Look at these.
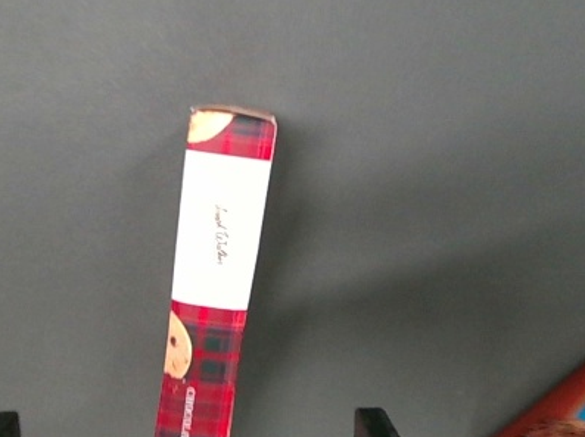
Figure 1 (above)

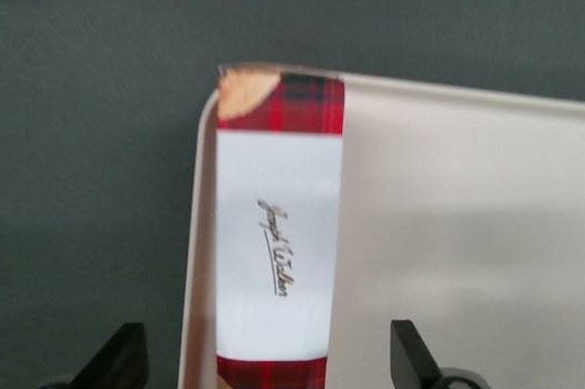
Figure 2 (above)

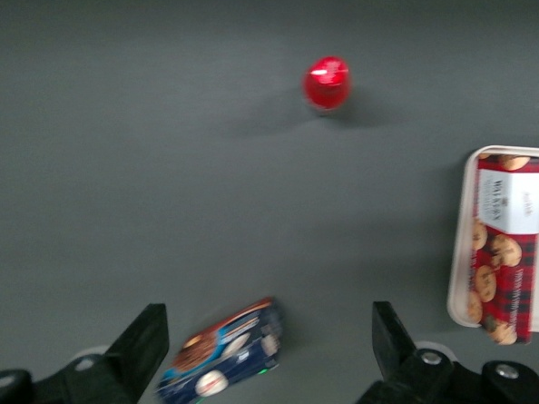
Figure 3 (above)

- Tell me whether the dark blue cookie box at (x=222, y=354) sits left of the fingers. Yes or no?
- yes
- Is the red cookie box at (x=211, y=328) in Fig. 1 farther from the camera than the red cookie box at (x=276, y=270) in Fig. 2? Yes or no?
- yes
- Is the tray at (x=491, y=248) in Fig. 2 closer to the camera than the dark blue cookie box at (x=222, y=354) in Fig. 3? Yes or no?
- yes
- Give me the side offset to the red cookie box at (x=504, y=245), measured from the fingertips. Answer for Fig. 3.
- right: 26.5 centimetres
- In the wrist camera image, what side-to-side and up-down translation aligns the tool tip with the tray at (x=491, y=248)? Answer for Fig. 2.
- right: 11.4 centimetres, then up: 1.1 centimetres
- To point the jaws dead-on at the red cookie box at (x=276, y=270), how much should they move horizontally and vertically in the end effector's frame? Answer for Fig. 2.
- right: 0.5 centimetres, then up: 2.8 centimetres
